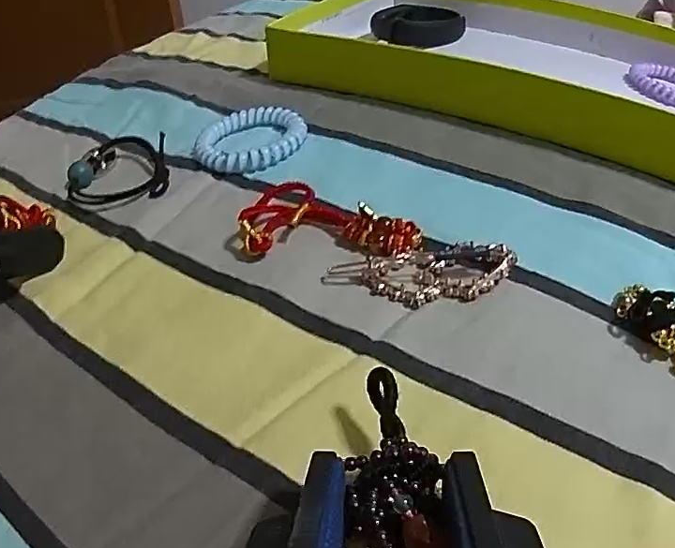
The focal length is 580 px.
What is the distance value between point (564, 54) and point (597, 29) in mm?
32

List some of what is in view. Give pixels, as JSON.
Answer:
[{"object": "dark beaded bracelet", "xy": [392, 503]}]

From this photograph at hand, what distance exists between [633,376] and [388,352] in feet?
0.24

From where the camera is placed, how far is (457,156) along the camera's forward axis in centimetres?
24.7

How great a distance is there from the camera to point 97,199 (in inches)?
9.76

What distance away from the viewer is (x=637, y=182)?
0.23 metres

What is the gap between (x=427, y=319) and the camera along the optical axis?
0.580 feet

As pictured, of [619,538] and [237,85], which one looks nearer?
[619,538]

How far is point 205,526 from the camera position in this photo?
0.13 m

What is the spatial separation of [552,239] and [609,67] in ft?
0.64

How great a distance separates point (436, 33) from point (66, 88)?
0.26 m

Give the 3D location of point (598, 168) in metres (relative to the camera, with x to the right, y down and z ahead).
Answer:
(0.114, -0.049, 0.235)

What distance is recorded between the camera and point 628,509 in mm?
122

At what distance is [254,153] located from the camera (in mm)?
252

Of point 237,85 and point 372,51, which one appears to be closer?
point 372,51

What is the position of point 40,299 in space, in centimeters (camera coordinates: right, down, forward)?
(-11.5, 0.7, 20.2)

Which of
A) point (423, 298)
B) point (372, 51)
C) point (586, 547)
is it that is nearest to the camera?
point (586, 547)

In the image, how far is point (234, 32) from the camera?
415 millimetres
